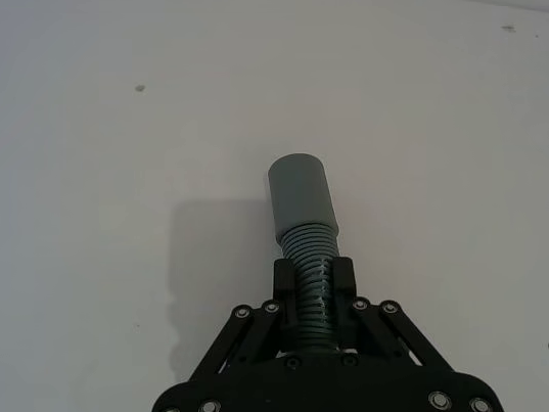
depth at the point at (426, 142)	23.5 cm
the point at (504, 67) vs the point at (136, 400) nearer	the point at (136, 400)
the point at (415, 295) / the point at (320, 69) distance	16.4 cm
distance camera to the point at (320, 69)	27.3 cm
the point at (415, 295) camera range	18.9 cm
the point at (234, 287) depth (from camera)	18.7 cm
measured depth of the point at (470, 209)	21.4 cm
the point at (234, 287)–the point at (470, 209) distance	13.4 cm
